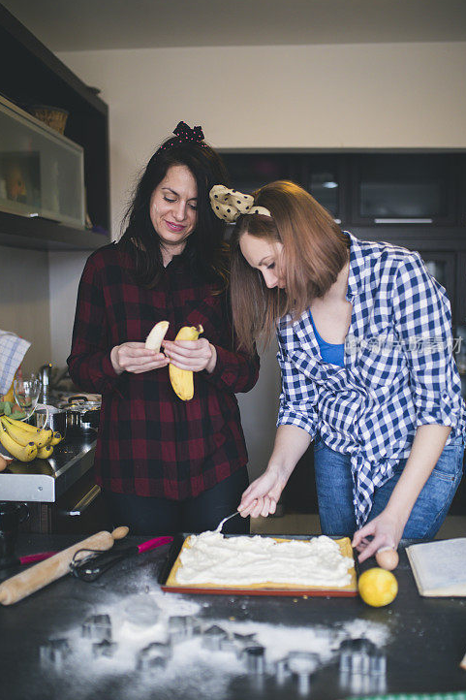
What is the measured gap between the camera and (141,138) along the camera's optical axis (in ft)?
11.1

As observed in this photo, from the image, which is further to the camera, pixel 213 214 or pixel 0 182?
pixel 0 182

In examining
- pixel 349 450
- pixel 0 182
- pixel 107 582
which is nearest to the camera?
pixel 107 582

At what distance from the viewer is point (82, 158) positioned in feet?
10.1

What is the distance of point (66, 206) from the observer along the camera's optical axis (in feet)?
9.33

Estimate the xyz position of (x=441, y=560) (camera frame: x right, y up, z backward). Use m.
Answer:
(0.37, -0.37, -1.12)

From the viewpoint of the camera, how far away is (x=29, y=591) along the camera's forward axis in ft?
3.43

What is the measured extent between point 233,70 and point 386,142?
35.0 inches

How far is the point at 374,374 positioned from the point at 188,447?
50 centimetres

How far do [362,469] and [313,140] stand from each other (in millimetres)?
2345

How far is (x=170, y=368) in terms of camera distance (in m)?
1.51

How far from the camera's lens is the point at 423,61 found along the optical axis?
10.7 feet

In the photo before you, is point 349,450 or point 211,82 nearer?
point 349,450

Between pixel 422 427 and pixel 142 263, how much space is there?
0.81m

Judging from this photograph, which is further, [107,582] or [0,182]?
[0,182]

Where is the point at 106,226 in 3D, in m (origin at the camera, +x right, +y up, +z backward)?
(-0.68, 0.66, -3.37)

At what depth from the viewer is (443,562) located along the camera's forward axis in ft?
3.64

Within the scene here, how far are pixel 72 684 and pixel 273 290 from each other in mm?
938

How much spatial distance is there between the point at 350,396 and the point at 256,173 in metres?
2.77

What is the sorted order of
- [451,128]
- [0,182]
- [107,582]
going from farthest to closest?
[451,128], [0,182], [107,582]

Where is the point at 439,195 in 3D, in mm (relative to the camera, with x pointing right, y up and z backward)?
(1251, 937, -3798)

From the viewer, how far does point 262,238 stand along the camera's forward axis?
1325 mm

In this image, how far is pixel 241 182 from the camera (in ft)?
13.0
